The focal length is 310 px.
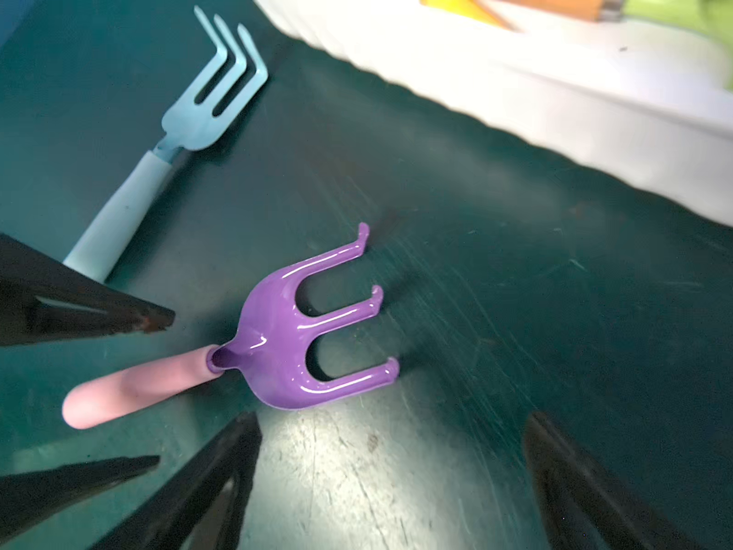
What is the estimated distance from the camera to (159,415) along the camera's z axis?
0.202 m

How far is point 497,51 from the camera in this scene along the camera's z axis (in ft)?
0.328

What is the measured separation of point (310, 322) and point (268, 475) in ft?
0.251

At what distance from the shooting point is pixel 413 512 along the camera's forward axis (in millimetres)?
139

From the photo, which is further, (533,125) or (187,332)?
(187,332)

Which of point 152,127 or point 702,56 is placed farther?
point 152,127

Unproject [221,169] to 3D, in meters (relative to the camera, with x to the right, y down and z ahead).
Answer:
(-0.105, -0.072, 0.229)

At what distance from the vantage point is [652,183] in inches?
4.09

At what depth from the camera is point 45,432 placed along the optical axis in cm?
23.4

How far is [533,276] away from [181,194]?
24.5 centimetres

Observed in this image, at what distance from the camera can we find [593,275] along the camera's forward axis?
132 millimetres

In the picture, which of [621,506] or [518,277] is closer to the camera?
[621,506]

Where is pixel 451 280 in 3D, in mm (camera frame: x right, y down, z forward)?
(44, 2, 154)

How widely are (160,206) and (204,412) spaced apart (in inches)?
5.89

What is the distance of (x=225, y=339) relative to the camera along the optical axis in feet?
0.642

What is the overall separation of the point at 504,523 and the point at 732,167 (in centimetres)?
13.9

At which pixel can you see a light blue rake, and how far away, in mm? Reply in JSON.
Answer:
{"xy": [211, 105], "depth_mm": 241}

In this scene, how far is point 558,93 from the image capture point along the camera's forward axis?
9.9cm
